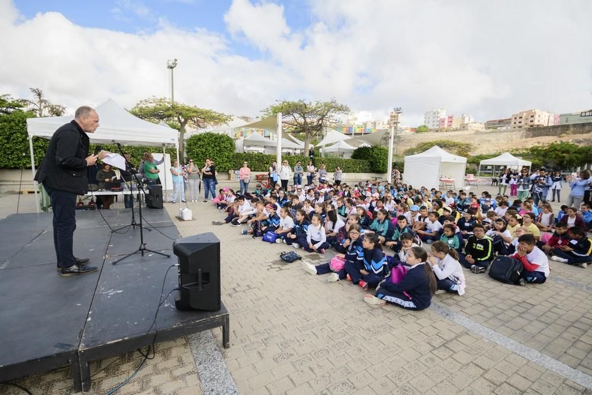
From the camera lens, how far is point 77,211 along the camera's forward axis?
7477 mm

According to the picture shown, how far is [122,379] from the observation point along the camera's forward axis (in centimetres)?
236

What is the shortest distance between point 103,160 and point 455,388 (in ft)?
14.6

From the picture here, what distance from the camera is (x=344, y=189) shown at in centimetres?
1173

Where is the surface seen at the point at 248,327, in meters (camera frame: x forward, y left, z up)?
(3.14, 0.54, -1.49)

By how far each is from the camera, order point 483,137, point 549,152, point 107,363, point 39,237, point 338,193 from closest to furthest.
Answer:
1. point 107,363
2. point 39,237
3. point 338,193
4. point 549,152
5. point 483,137

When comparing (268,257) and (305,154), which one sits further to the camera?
(305,154)

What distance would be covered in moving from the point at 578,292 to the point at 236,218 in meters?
7.31

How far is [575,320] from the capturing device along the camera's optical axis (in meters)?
3.42

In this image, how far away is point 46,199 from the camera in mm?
8031

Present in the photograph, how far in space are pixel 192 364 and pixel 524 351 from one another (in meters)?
3.29

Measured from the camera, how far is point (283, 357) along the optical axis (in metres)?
2.67

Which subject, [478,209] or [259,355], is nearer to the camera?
[259,355]

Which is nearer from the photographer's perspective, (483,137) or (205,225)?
(205,225)

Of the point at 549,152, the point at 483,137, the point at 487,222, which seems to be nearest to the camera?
the point at 487,222

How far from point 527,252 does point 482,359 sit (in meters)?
2.81

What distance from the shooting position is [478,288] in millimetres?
4355

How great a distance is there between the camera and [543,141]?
1636 inches

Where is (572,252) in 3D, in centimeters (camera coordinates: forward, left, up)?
(549, -550, -110)

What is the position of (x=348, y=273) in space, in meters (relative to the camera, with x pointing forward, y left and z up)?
(4.47, -0.85, -1.24)

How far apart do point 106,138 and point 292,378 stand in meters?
8.03

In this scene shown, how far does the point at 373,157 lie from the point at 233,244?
19626mm

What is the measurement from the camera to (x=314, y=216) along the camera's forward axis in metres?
5.80
